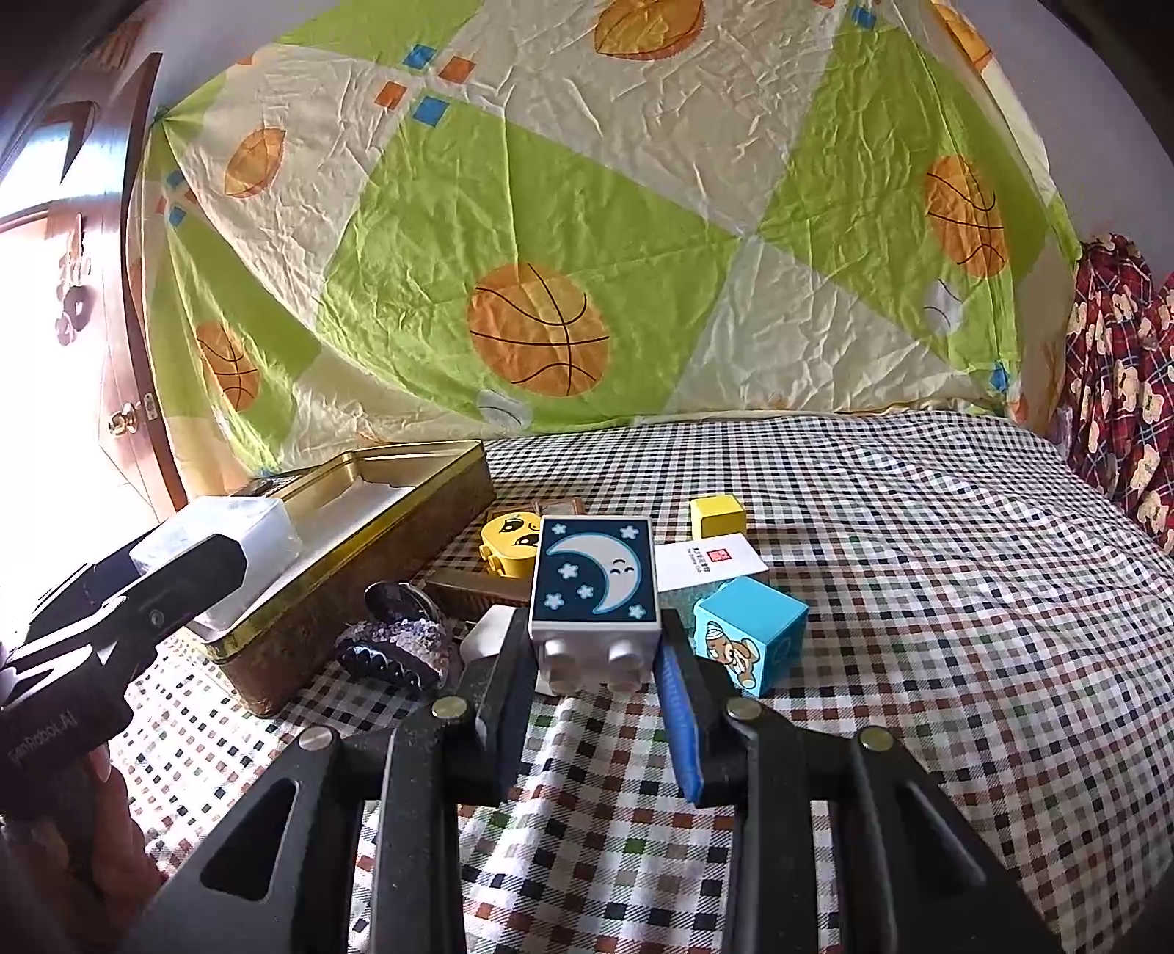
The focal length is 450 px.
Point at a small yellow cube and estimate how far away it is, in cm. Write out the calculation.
Position in the image: (719, 514)
Opposite edges: (691, 519), (744, 513)
Size in pixels = √((744 − 691)² + (519 − 513)²) = 53 px
Real size ≈ 3.2 cm
Depth = focal length × real size ÷ size in pixels = 450 × 3.2 ÷ 53 = 27.2 cm
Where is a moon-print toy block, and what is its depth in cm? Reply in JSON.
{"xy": [593, 601], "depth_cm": 10.6}
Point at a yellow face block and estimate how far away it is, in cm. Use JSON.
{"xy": [511, 534], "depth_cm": 26.4}
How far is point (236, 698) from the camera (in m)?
0.184
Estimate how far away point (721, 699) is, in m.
0.082
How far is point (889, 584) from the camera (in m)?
0.209
